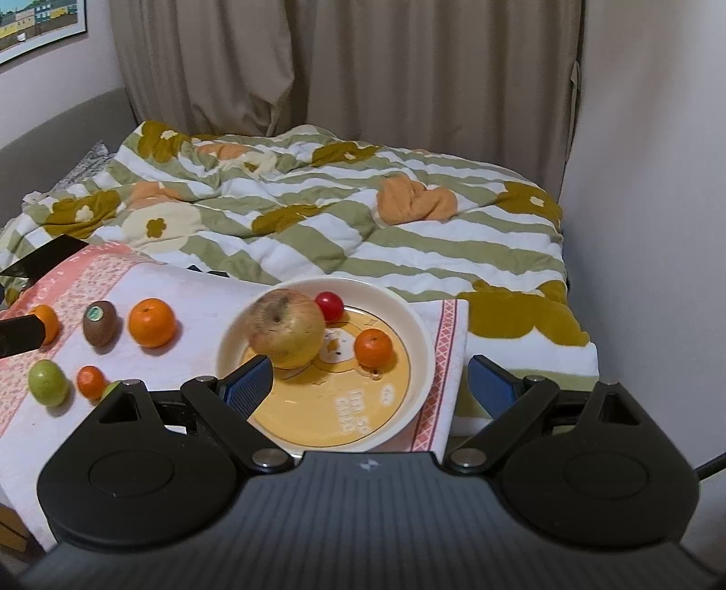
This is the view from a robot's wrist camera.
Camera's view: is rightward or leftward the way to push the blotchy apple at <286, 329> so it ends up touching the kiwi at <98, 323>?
leftward

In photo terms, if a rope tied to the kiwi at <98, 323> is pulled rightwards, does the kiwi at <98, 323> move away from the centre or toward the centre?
toward the centre

